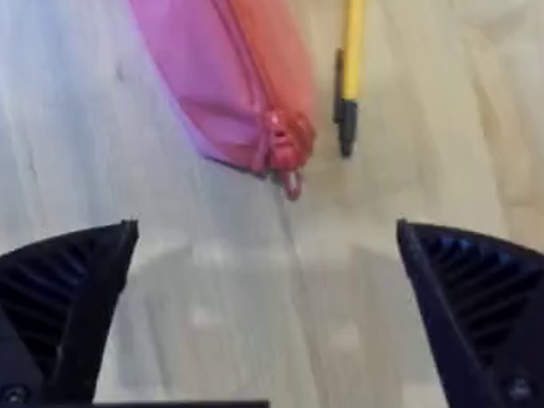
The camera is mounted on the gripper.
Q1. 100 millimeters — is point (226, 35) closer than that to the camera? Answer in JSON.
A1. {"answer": false}

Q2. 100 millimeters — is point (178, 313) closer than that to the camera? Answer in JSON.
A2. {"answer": false}

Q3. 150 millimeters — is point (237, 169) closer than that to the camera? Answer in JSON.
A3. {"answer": false}

